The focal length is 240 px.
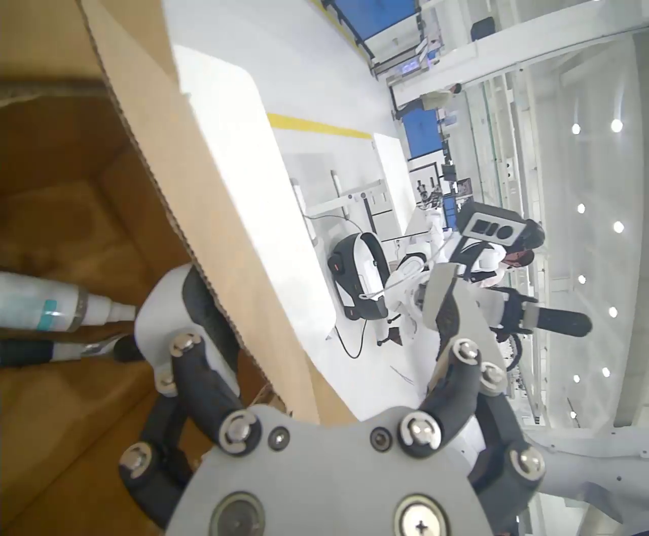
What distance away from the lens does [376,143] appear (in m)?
1.333

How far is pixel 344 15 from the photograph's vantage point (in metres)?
3.239

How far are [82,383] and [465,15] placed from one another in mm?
8743

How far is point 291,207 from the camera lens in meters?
0.546

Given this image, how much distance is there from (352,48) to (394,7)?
806 mm

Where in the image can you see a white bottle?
(45, 306)

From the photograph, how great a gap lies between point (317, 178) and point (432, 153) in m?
5.588

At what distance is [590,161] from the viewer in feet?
18.452

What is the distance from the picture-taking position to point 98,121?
5.88 inches

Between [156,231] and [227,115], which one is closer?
[156,231]

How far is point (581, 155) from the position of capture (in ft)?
18.647

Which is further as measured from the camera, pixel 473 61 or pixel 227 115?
pixel 473 61

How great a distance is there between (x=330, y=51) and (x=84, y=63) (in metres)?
3.792

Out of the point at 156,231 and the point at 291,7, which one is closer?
the point at 156,231

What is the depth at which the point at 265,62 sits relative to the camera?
171.1 cm

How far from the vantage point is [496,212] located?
10.61 inches

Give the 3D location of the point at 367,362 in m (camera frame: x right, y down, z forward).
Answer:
(0.355, 0.896, 2.303)

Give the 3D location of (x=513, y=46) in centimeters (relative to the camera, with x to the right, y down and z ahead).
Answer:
(382.9, -466.6, 457.6)
